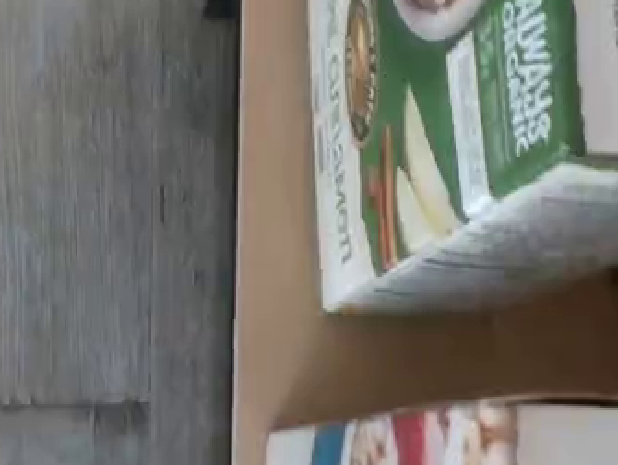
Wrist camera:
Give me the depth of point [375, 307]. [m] about 0.373 m
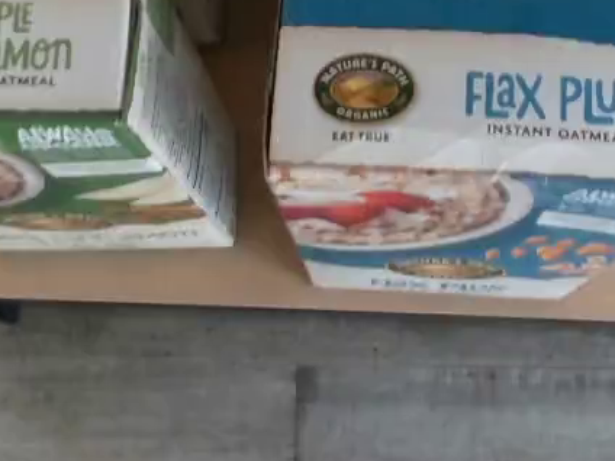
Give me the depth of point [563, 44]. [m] about 0.250 m
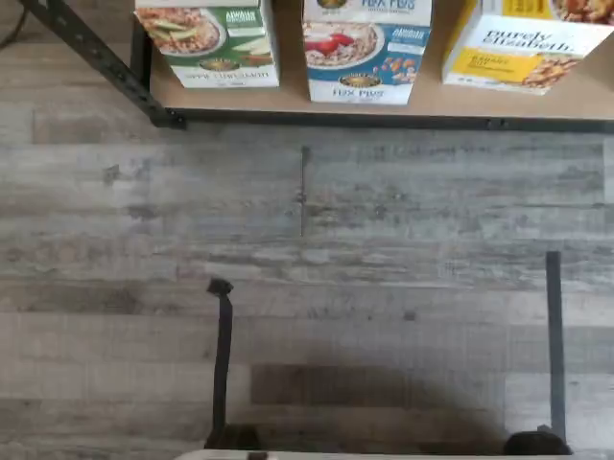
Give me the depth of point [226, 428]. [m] about 0.720 m
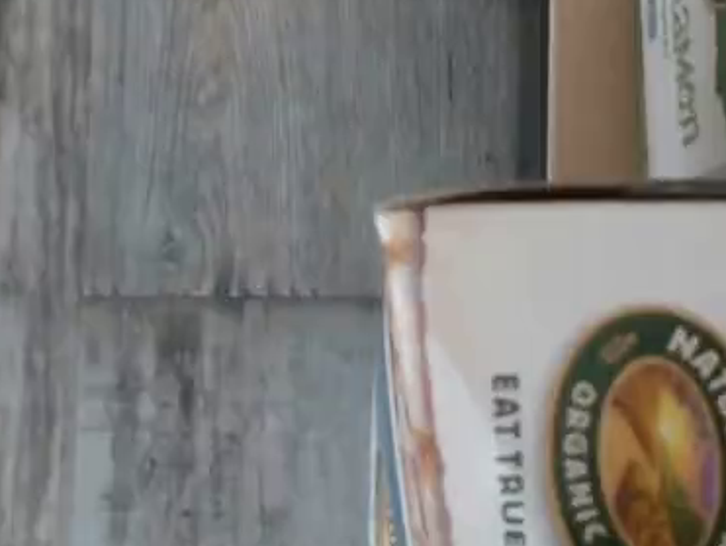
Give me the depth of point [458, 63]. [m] about 0.448 m
